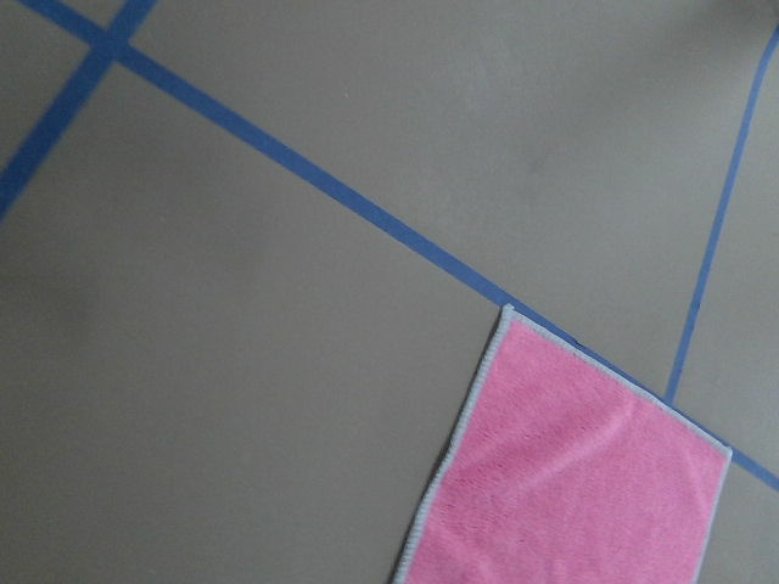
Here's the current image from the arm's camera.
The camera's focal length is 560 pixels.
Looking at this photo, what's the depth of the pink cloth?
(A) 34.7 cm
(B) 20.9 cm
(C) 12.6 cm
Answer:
(A) 34.7 cm
